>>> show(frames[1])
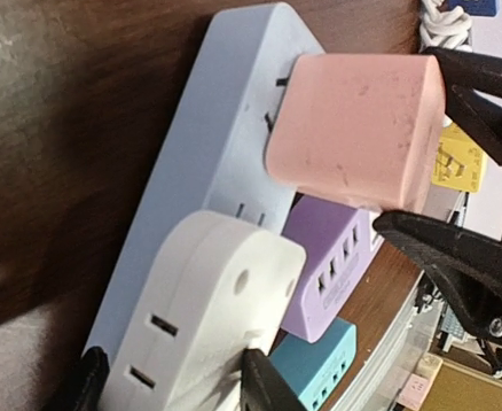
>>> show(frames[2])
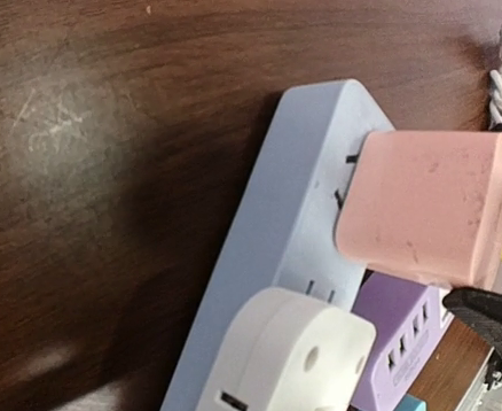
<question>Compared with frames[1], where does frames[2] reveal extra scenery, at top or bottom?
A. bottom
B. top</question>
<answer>B</answer>
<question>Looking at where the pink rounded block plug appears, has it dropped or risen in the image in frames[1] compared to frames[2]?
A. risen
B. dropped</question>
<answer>A</answer>
